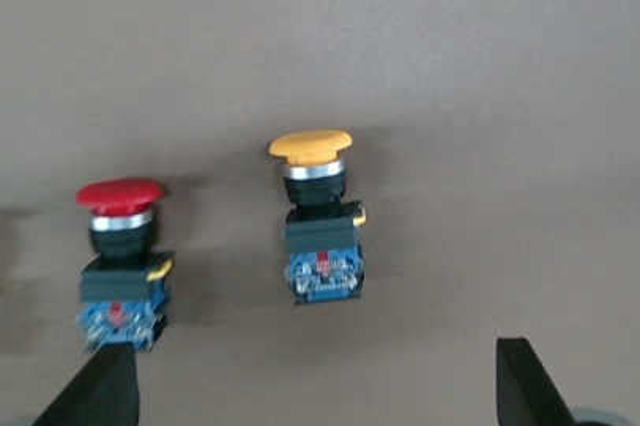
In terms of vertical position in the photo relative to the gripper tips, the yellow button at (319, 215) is further up.
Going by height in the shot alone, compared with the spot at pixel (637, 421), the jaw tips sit higher.
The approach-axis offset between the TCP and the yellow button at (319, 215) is 0.132 meters.
